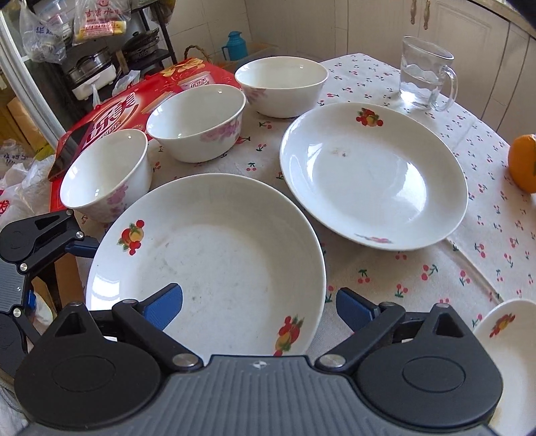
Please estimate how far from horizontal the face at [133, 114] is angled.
1°
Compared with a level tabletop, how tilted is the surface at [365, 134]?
45°
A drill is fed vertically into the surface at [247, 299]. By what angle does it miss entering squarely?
3°
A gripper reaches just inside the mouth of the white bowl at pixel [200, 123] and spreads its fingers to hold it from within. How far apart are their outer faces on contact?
0.10 meters
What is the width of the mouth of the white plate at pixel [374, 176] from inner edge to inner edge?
0.17 meters
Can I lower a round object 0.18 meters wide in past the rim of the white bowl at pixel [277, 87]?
no
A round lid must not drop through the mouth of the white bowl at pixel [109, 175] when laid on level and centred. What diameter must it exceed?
0.11 meters
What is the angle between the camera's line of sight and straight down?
33°
